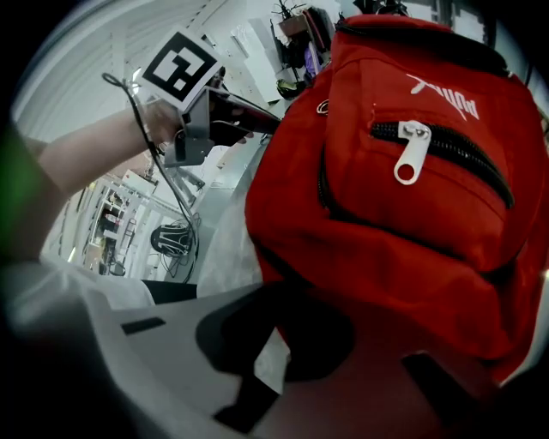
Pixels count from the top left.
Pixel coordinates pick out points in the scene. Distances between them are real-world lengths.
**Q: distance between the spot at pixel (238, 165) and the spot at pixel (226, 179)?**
Approx. 0.24m

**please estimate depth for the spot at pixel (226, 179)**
Approx. 1.56m

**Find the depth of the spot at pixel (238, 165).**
Approx. 1.61m

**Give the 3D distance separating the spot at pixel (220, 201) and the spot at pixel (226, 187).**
Approx. 0.19m

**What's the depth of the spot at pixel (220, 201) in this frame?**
Approx. 1.42m

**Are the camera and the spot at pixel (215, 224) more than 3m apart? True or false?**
False

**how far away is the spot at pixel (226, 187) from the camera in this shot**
Approx. 1.47m

